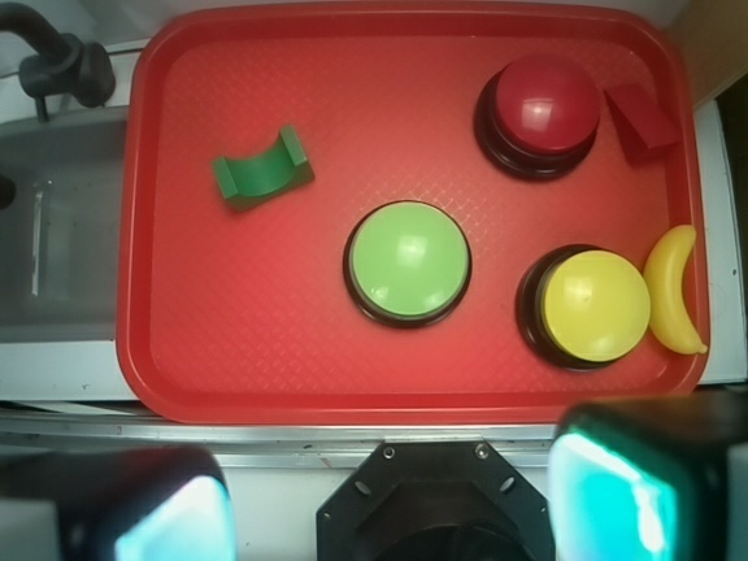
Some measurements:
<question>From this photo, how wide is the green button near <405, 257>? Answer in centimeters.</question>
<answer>8.0 cm</answer>
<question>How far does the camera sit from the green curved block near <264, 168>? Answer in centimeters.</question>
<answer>30.2 cm</answer>
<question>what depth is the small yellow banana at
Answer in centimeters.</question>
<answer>28.2 cm</answer>
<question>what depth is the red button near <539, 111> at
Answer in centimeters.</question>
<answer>27.7 cm</answer>
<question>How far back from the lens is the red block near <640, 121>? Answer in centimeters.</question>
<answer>29.4 cm</answer>
